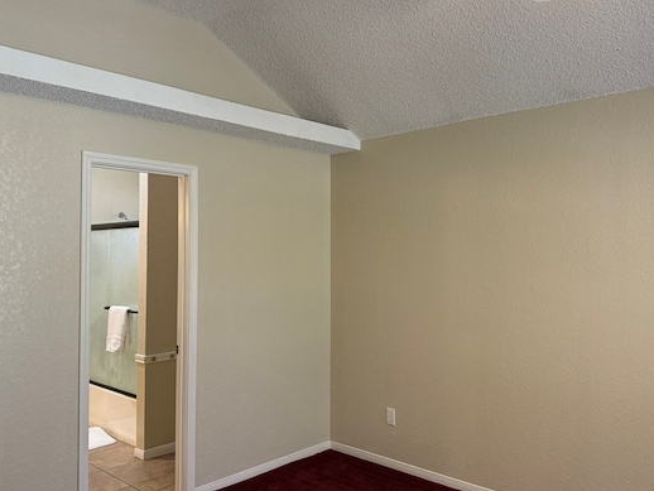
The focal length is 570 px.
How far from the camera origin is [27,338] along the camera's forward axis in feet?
9.47

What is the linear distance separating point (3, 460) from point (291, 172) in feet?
8.12

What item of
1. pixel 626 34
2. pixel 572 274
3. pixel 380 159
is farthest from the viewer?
pixel 380 159

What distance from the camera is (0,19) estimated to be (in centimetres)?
281

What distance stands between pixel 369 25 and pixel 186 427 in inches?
103

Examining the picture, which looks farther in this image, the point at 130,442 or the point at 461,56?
the point at 130,442

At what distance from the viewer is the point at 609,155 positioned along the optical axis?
3108 millimetres

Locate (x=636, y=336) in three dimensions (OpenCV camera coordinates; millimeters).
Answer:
(1642, 481, 3003)

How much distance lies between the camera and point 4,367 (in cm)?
281

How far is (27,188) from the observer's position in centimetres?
287

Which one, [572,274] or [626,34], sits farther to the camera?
[572,274]

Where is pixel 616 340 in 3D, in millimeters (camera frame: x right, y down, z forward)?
(1567, 512, 3069)

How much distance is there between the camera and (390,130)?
4056 millimetres

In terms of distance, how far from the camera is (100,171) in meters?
5.63

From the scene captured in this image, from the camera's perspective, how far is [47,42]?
298cm

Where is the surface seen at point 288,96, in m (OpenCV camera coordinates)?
(-0.28, -1.07, 4.09)

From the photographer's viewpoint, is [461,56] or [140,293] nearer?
[461,56]

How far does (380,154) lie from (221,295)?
5.05 ft

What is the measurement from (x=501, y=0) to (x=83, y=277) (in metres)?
2.56

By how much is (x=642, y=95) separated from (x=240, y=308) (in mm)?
2715

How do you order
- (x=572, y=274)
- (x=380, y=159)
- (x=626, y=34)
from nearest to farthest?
(x=626, y=34)
(x=572, y=274)
(x=380, y=159)

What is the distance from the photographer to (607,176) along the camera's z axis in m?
3.11

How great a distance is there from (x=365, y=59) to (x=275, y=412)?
2.47 metres
